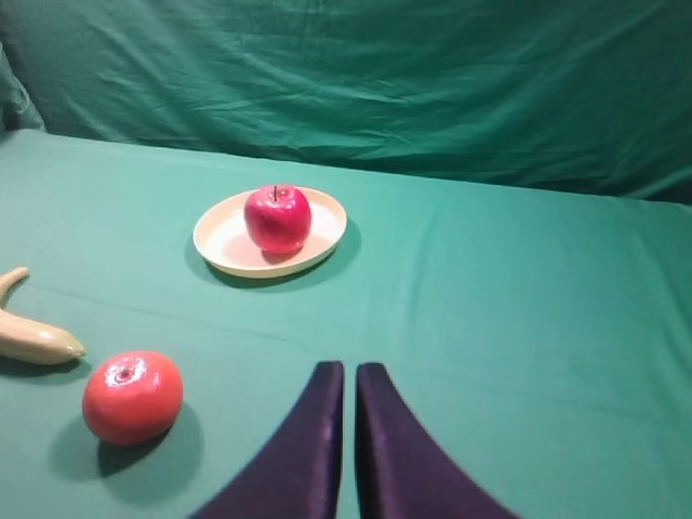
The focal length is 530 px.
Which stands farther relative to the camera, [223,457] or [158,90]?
[158,90]

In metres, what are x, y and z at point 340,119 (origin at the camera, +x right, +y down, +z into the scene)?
(-0.007, -0.200, 0.812)

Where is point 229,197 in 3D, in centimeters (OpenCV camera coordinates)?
(-16.4, -7.6, 76.2)

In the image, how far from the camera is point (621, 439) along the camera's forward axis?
415 mm

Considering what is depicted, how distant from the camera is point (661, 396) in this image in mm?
445

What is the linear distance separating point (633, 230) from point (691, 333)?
0.173 metres

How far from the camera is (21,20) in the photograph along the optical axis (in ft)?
2.998

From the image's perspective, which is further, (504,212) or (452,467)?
(504,212)

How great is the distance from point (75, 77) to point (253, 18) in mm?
384

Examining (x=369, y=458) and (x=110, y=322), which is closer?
(x=369, y=458)

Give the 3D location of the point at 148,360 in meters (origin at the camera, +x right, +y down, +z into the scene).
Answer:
(-0.160, 0.090, 0.438)

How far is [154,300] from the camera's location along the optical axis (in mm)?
583

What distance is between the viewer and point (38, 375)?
0.502 m

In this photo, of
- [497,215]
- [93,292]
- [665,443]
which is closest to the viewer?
[665,443]

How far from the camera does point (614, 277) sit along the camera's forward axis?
57.1 centimetres

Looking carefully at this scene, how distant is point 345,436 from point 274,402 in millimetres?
71

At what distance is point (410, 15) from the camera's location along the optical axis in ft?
2.258

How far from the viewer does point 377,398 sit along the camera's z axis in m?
0.098

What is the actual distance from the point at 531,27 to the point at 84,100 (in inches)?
29.98

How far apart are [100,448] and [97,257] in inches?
11.35

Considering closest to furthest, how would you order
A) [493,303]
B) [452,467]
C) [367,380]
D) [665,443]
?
[452,467], [367,380], [665,443], [493,303]

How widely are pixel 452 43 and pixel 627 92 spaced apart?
222 millimetres

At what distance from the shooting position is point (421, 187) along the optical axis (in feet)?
2.462
